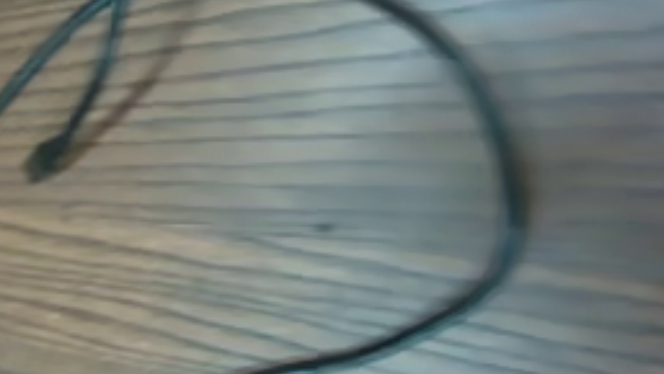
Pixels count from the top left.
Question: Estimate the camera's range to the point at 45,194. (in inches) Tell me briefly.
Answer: The camera sees the point at 45,194 at a depth of 12.7 in.

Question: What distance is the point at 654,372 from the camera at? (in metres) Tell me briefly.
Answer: Along the camera's viewing axis, the point at 654,372 is 0.275 m out.

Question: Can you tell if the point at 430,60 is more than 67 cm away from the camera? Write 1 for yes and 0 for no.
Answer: 0

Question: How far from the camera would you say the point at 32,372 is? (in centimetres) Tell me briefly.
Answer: The range from the camera to the point at 32,372 is 33.9 cm.

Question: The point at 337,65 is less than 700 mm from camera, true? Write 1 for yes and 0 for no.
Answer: 1

